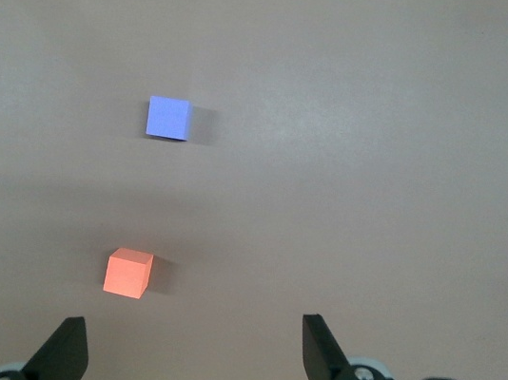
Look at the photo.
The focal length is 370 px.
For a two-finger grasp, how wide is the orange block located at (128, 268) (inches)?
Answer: roughly 2.7 in
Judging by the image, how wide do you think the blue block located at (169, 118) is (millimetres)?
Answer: roughly 64 mm
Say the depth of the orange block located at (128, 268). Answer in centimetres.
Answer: roughly 59.9 cm
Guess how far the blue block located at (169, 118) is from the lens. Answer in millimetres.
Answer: roughly 567 mm
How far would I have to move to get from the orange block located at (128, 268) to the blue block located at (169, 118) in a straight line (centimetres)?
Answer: roughly 25.1 cm
